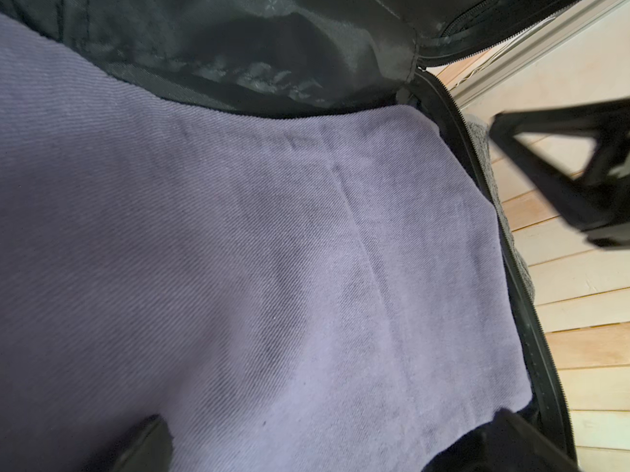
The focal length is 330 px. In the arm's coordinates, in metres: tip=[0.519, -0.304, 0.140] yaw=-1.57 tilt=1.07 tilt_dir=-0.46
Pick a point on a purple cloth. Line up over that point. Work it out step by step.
Purple cloth: at (132, 256)
Going straight down, the gripper lands at: (252, 427)
Gap right in the picture ~ -0.053 m
Gap up in the picture ~ 0.050 m
Picture right, in the arm's axes = (cos(yaw), sin(yaw)) = (cos(-1.57), sin(-1.57)) = (0.001, -1.000)
Picture up, in the arm's axes = (-sin(yaw), cos(yaw)) = (1.000, 0.001)
Move = gap right * picture right + gap up * picture up = -0.053 * (0.001, -1.000) + 0.050 * (1.000, 0.001) = (0.050, 0.053) m
Goal = tip + move = (0.519, -0.304) + (0.050, 0.053) = (0.569, -0.251) m
Length of the move = sqrt(0.050**2 + 0.053**2) = 0.073 m
Lined up before the move (within 0.02 m)? 0.073 >= 0.02, so no
